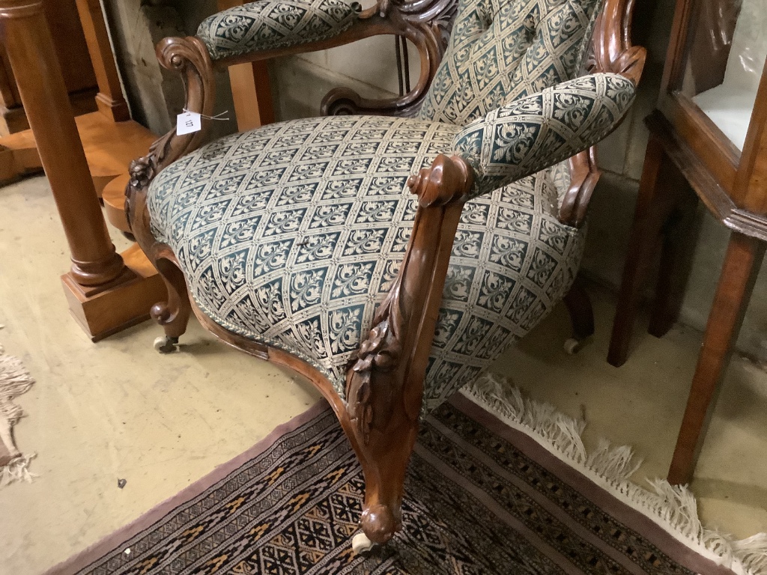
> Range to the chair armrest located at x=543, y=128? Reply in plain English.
It's roughly 1.39 m from the lens.
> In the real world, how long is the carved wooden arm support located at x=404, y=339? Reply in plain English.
Roughly 0.56 m at its longest.
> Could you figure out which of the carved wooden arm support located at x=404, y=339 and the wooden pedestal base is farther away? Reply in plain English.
The wooden pedestal base lies farther out.
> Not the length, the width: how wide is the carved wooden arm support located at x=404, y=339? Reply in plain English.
I'd estimate 0.09 m.
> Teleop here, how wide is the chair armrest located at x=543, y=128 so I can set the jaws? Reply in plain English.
That'd be about 0.10 m.
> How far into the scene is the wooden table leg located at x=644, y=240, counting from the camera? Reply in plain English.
Maybe 1.91 m.
